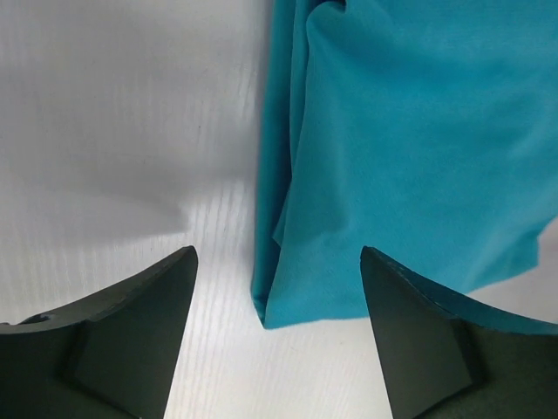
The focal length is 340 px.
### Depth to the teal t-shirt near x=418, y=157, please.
0.182 meters.

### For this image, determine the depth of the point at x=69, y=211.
0.142 meters.

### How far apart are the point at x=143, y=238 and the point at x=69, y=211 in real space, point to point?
0.032 meters.

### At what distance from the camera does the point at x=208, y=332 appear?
0.196 meters.

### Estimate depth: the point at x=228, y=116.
0.146 meters.

